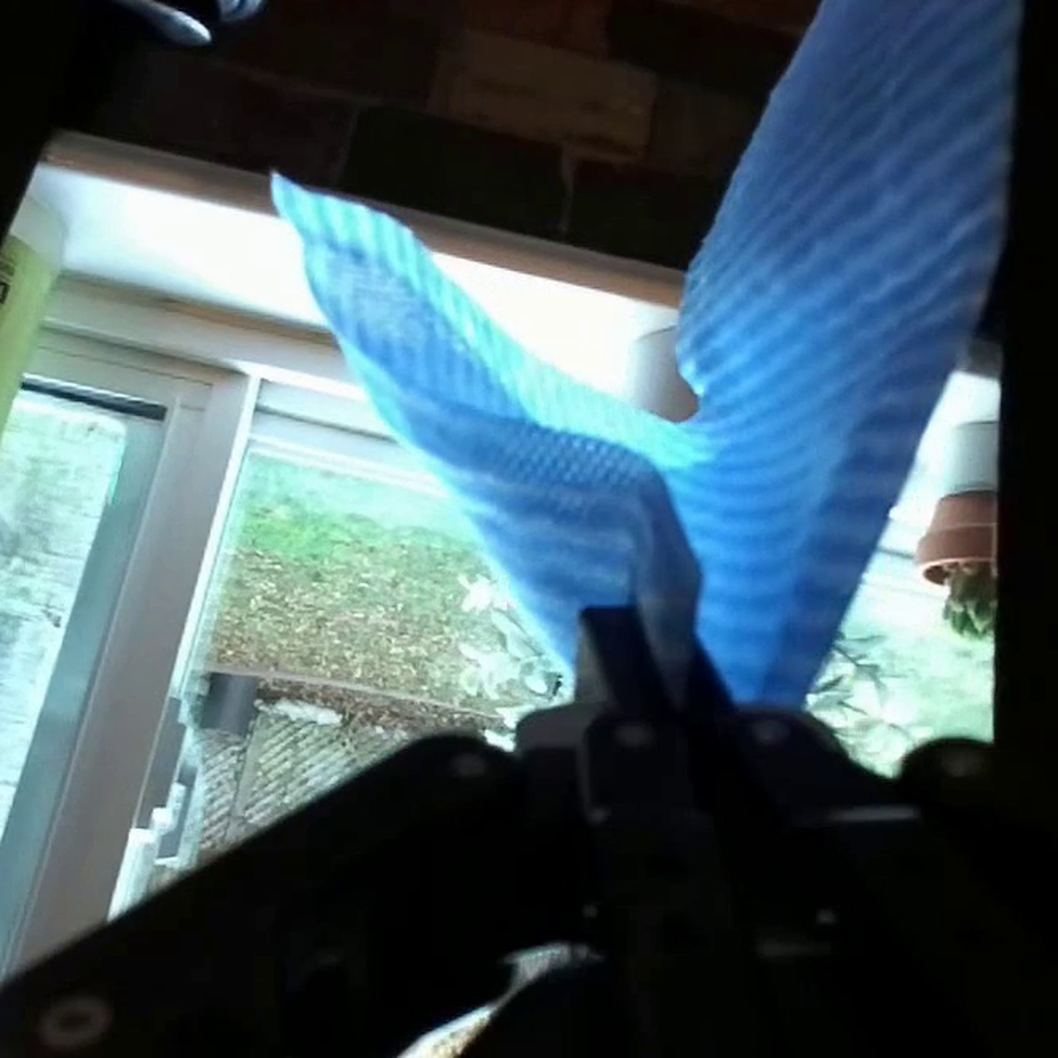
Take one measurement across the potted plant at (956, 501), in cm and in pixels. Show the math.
Actual size ≈ 9.1 cm
Opposite edges: (956, 427), (956, 633)
Apparent size = 633 - 427 = 206 px
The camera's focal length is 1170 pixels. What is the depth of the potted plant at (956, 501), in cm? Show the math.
Distance from the camera = focal length · actual size / apparent size = 1170 · 9.1 / 206 = 51.7 cm
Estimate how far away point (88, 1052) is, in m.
0.083
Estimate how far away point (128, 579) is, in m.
0.534
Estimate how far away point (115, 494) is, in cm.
59.0
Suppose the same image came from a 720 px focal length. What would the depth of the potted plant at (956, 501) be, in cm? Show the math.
Distance from the camera = focal length · actual size / apparent size = 720 · 9.1 / 206 = 31.8 cm
